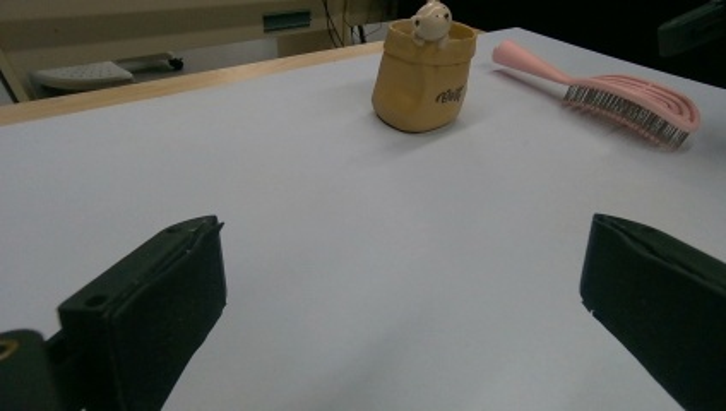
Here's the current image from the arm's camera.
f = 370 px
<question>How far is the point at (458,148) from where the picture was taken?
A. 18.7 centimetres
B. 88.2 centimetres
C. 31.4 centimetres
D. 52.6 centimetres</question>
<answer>C</answer>
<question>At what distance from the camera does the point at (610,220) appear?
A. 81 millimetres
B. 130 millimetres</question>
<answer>A</answer>
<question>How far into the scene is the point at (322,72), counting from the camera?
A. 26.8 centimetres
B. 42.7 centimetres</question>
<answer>B</answer>
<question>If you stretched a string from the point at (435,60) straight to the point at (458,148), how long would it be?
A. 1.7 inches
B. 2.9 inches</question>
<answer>B</answer>
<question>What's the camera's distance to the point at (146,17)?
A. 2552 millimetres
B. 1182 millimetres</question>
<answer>B</answer>
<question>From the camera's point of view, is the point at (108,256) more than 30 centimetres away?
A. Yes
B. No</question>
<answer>B</answer>
